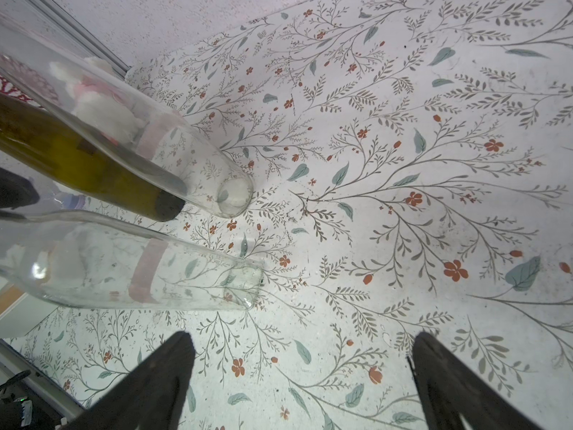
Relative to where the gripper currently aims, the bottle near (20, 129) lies 11.8 in left and 1.8 in up.
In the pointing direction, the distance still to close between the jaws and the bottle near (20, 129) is 7.8 in.
